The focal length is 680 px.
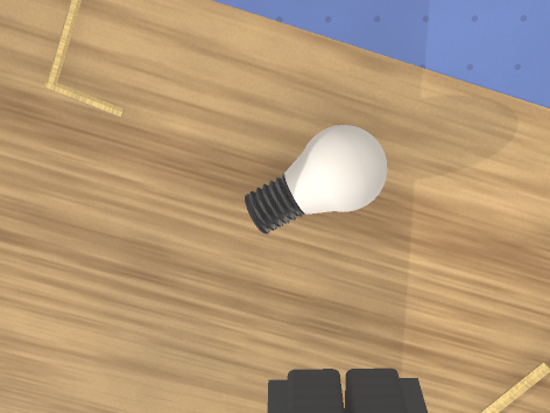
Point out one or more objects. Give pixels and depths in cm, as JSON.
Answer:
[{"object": "bulb", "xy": [323, 179], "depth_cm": 22.5}, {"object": "hex key", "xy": [71, 22], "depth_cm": 23.1}]

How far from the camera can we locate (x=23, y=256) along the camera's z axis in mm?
272

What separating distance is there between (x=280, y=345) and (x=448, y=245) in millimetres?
82

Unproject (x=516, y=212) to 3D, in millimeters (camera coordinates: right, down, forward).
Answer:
(94, 2, 260)

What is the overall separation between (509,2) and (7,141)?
7.36 inches

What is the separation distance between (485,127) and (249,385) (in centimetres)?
14.7

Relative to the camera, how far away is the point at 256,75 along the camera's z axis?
240 mm

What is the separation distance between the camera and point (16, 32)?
9.29 inches

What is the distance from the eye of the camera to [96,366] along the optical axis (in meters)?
0.293

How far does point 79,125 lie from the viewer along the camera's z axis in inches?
9.81

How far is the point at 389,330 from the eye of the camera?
0.927 ft

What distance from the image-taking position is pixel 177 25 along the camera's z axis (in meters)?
0.234

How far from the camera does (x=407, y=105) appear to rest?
0.244 m

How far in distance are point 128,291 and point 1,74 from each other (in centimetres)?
9.7

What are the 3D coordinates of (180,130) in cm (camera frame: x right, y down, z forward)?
(-3.5, -2.8, 24.9)
